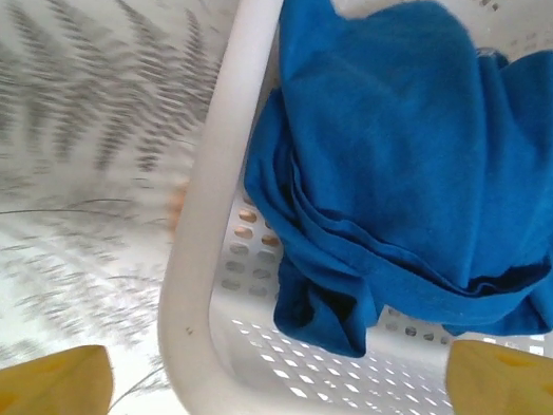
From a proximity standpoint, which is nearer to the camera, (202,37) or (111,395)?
(111,395)

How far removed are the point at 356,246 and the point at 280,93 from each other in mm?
85

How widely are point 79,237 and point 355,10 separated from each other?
241mm

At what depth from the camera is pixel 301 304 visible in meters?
0.207

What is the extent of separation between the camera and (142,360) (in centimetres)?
19.7

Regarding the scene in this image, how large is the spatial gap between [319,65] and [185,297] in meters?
0.139

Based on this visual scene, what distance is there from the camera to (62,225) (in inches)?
7.53

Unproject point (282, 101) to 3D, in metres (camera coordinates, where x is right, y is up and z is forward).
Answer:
(0.003, 0.053, 0.206)

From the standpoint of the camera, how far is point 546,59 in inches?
7.29

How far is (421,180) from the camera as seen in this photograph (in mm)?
180

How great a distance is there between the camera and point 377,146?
0.186 m

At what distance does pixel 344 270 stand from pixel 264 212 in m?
0.050

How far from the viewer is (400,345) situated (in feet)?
0.840

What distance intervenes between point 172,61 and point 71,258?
11.8cm

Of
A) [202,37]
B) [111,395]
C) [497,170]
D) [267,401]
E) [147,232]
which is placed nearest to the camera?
[111,395]

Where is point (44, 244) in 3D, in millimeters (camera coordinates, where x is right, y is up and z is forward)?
(-107, -17, 186)

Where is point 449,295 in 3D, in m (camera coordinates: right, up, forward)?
(0.078, -0.039, 0.185)

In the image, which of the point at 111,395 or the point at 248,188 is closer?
the point at 111,395

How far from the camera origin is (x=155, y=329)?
0.662 ft

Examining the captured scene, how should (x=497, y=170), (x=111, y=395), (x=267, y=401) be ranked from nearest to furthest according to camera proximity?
(x=111, y=395) < (x=267, y=401) < (x=497, y=170)

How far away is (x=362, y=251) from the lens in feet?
0.622

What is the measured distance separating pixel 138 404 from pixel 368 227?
13.8cm

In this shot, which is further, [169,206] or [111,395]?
[169,206]
